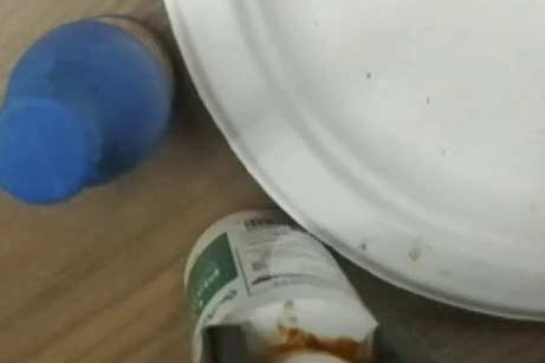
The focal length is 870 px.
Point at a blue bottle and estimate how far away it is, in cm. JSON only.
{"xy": [85, 110], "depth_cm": 12.9}
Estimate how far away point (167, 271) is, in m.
0.247
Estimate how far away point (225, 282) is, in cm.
19.4
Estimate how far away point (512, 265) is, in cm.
22.3
